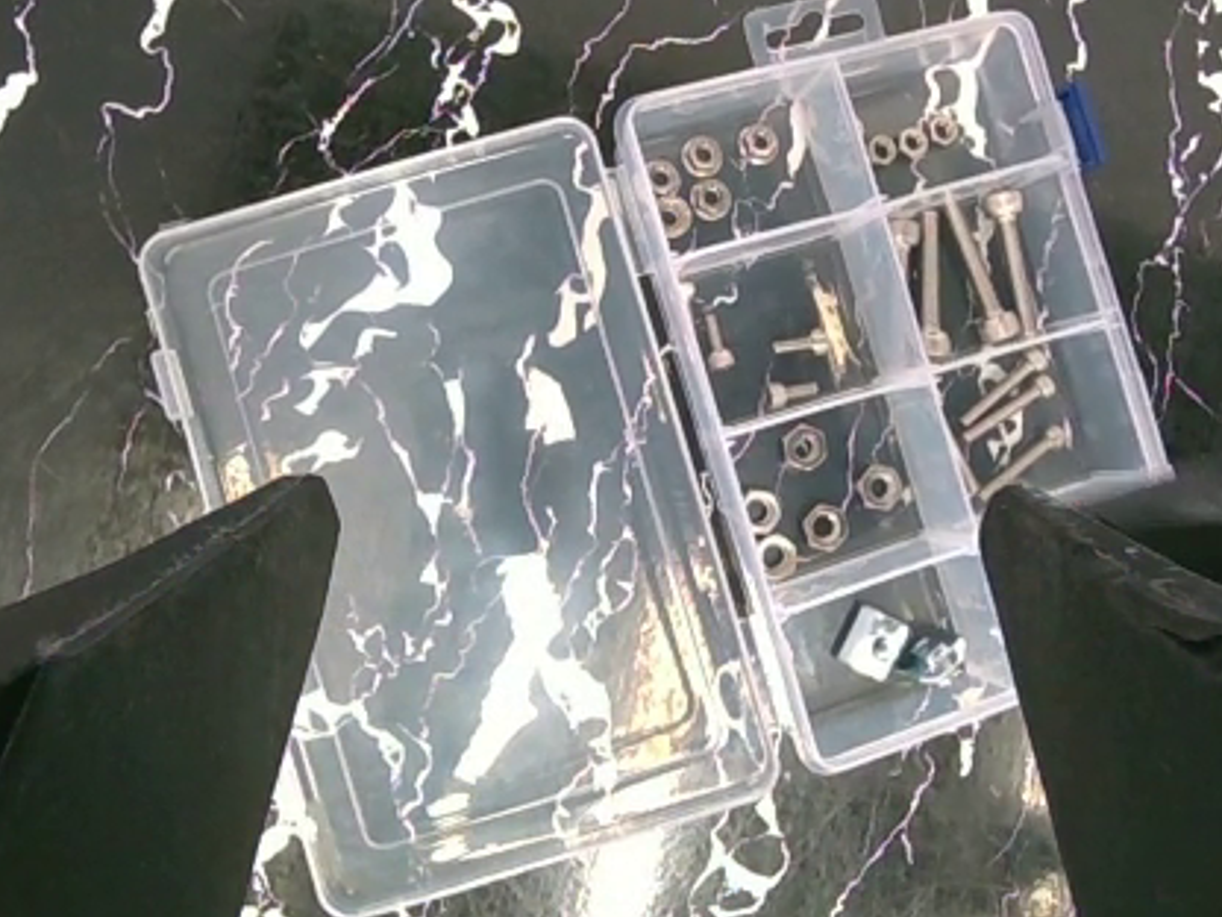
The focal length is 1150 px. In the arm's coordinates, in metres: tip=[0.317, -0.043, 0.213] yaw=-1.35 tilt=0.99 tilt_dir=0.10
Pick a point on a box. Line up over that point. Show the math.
Box: at (541, 668)
Spot straight below the gripper: (542, 505)
Gap right in the image: about 0.001 m
Gap up in the image: about -0.049 m
Image right, in the arm's axes = (cos(yaw), sin(yaw)) = (cos(-1.35), sin(-1.35)) = (0.219, -0.976)
Image up, in the arm's axes = (-sin(yaw), cos(yaw)) = (0.976, 0.219)
Move = gap right * image right + gap up * image up = 0.001 * (0.219, -0.976) + (-0.049) * (0.976, 0.219) = (-0.048, -0.012) m
Goal = tip + move = (0.317, -0.043) + (-0.048, -0.012) = (0.269, -0.055) m
Length of the move = sqrt((-0.048)^2 + (-0.012)^2) = 0.049 m
Already lined up (within 0.02 m)? 0.049 >= 0.02, so no
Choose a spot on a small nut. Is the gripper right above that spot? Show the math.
Small nut: at (803, 445)
Spot straight below the gripper: (542, 505)
Gap right in the image: about 0.081 m
Gap up in the image: about 0.020 m
Image right, in the arm's axes = (cos(yaw), sin(yaw)) = (cos(-1.35), sin(-1.35)) = (0.219, -0.976)
Image up, in the arm's axes = (-sin(yaw), cos(yaw)) = (0.976, 0.219)
Move = gap right * image right + gap up * image up = 0.081 * (0.219, -0.976) + 0.020 * (0.976, 0.219) = (0.037, -0.075) m
Goal = tip + move = (0.317, -0.043) + (0.037, -0.075) = (0.354, -0.118) m
Length of the move = sqrt(0.037^2 + (-0.075)^2) = 0.084 m
Lined up (within 0.02 m)? 0.084 >= 0.02, so no
